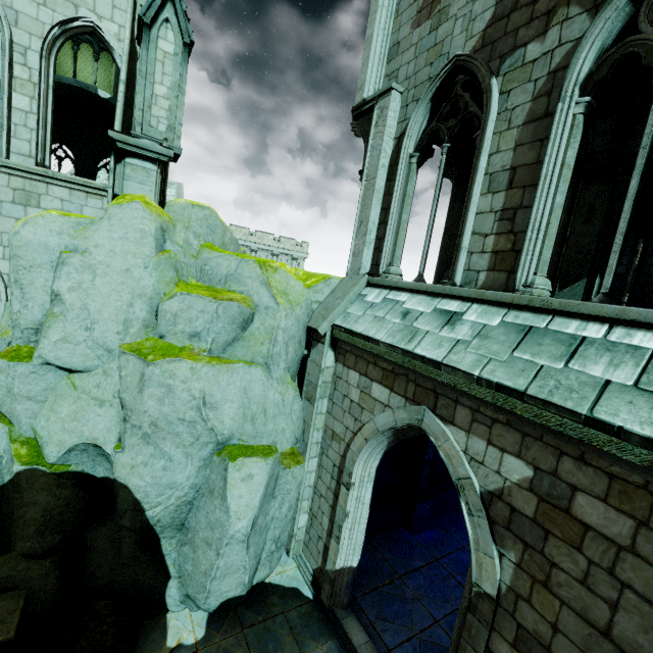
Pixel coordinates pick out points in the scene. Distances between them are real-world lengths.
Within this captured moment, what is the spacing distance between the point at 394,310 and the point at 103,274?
5798 millimetres

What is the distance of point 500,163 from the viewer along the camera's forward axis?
548cm

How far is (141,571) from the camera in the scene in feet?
21.7

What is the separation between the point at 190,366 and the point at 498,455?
4.99 meters

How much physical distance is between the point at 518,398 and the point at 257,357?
4.69 metres

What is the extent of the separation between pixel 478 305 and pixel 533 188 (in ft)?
6.35

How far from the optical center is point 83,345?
20.9ft

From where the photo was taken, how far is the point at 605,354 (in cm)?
376

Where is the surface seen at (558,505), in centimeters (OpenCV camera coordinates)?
(272, 210, 382)

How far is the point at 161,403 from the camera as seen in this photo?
5750 mm

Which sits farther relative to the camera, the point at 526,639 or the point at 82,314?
the point at 82,314

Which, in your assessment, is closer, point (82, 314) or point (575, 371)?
point (575, 371)

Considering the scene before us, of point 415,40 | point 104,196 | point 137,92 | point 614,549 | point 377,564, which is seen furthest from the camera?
point 104,196

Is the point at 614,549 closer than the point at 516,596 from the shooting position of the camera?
Yes

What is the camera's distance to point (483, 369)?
4520mm

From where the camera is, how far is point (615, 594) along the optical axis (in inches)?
132

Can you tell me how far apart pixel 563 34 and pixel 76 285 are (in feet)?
29.8

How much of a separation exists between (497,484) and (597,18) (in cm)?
635

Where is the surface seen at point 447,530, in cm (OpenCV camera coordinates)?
(387, 652, 1046)

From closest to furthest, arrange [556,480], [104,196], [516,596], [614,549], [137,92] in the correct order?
[614,549], [556,480], [516,596], [137,92], [104,196]

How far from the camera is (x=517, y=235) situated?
5156 millimetres

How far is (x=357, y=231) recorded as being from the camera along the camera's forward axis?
324 inches

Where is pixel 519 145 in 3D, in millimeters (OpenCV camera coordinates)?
(3090, -2895, 5219)
